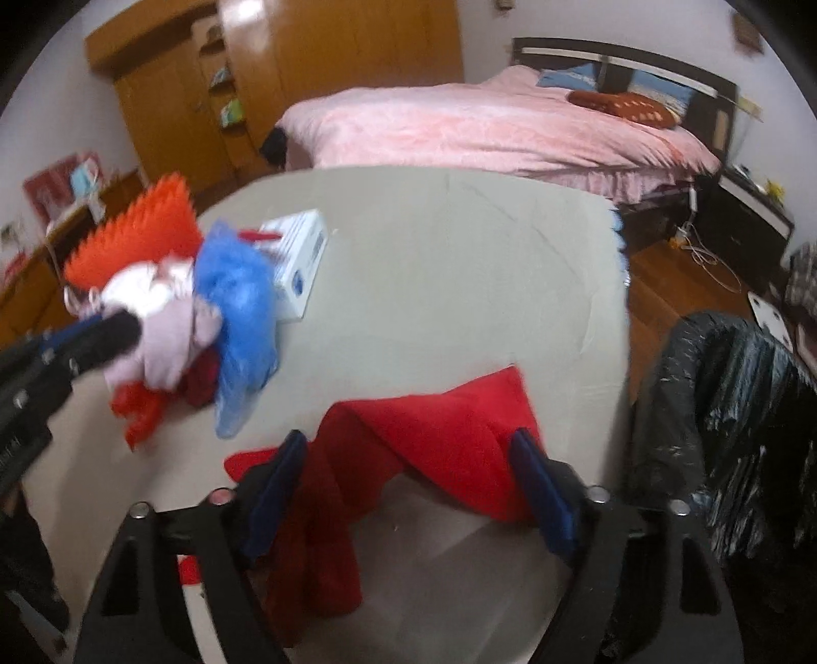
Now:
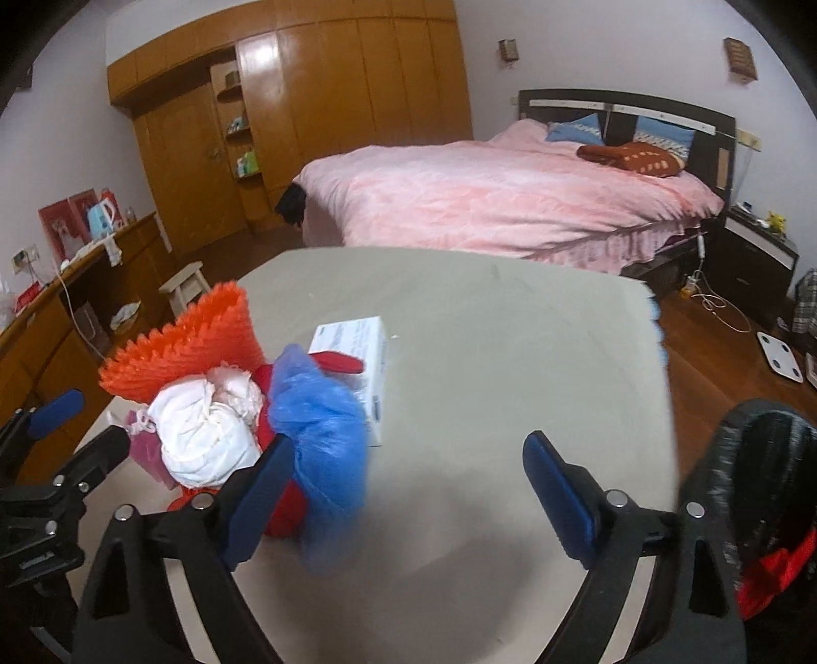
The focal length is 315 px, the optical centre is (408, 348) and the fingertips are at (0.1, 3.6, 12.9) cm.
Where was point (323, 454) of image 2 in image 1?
[228, 304]
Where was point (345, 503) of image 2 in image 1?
[248, 353]
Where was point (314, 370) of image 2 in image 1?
[232, 236]
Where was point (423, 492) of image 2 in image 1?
[335, 357]
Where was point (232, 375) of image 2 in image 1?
[177, 262]
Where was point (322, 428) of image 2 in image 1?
[228, 279]
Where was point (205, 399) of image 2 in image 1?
[147, 278]
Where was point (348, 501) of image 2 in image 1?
[251, 351]
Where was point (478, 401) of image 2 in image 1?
[404, 281]
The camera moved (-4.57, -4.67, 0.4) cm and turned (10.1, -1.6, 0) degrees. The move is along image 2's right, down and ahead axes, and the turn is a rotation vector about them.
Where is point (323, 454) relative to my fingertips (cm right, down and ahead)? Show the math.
In image 1: (228, 304)
Lens distortion: too large to triangulate
Depth ≈ 13.7 cm
Right of the camera ≈ -4.0 cm
Down from the camera ≈ 4.9 cm
From the fingertips = (right, down, depth) - fingertips = (-4.0, 4.9, 13.7) - (0.1, 3.6, 12.9) = (-4.1, 1.3, 0.8) cm
If I closed now, would that point be between the fingertips? maybe
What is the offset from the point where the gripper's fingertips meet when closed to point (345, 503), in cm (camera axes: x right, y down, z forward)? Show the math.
In image 1: (248, 353)
Lens distortion: too large to triangulate
Depth ≈ 14.1 cm
Right of the camera ≈ -3.1 cm
Down from the camera ≈ 7.7 cm
From the fingertips = (right, down, depth) - fingertips = (-3.1, 7.7, 14.1) - (0.1, 3.6, 12.9) = (-3.2, 4.1, 1.2) cm
If I closed now, would that point be between the fingertips? no
